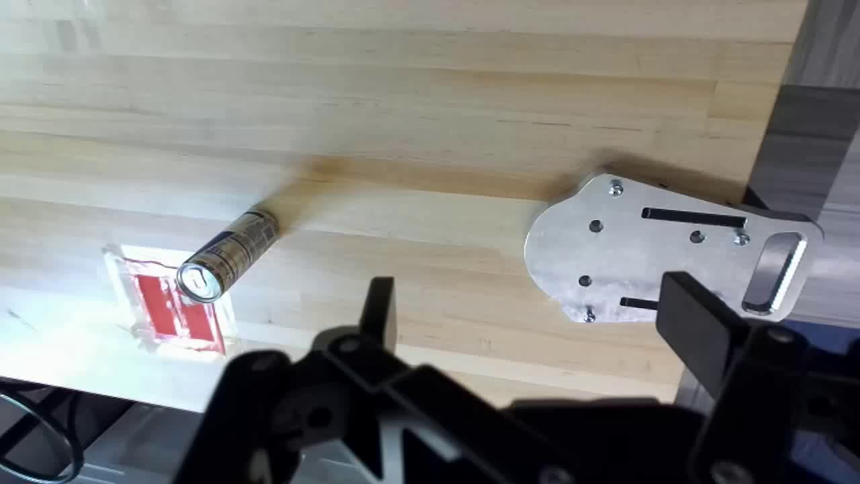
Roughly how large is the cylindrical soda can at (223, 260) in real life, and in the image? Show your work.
Actual size ≈ 13.8 cm
Edge pixels: (184, 294), (275, 217)
Size in pixels = √((275 − 184)² + (294 − 217)²) = 119 px
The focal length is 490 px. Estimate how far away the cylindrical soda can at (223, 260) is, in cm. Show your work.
Depth = focal length × actual size ÷ size in pixels = 490 × 13.8 ÷ 119 = 56.8 cm
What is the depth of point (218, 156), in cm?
59.6
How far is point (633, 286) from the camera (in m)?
0.55
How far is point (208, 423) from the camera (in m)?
0.09
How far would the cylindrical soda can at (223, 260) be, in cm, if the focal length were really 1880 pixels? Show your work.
Depth = focal length × actual size ÷ size in pixels = 1880 × 13.8 ÷ 119 = 218.0 cm
